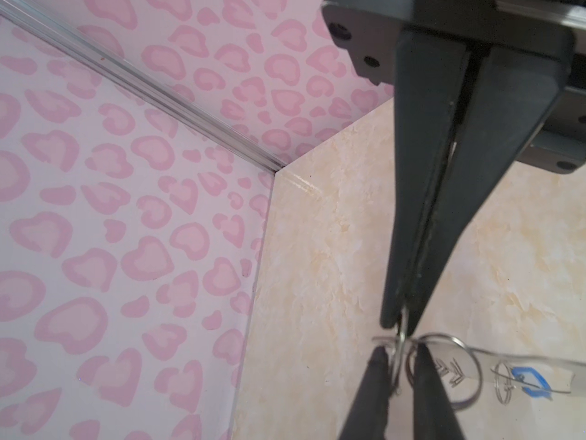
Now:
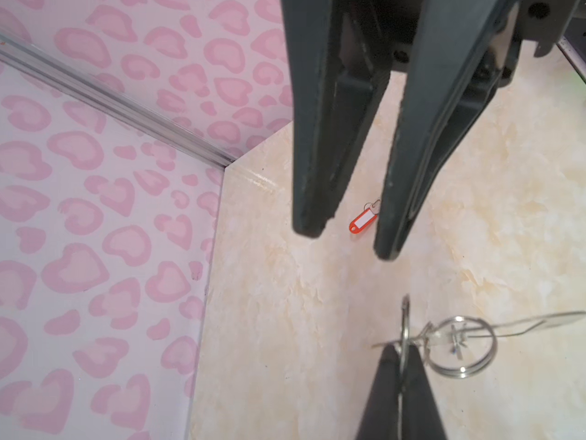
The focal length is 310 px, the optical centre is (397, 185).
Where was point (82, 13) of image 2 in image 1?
[166, 32]
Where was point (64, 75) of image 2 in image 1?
[147, 86]
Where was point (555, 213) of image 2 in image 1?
out of view
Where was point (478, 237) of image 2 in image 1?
[525, 261]
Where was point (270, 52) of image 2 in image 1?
[323, 67]
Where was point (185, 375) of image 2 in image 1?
[233, 366]
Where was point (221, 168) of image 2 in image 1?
[272, 173]
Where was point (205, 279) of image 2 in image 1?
[254, 277]
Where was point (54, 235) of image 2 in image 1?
[132, 228]
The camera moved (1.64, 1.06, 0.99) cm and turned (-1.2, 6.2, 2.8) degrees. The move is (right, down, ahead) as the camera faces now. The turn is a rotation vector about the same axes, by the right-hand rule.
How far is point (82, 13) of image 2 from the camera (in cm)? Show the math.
Same point in image 1: (166, 32)
Lens distortion: small, but non-square pixels can throw off triangulation
Depth ≈ 49.6 cm
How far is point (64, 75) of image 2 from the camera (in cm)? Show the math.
Same point in image 1: (147, 86)
Lens distortion: small, but non-square pixels can throw off triangulation
Depth ≈ 53.7 cm
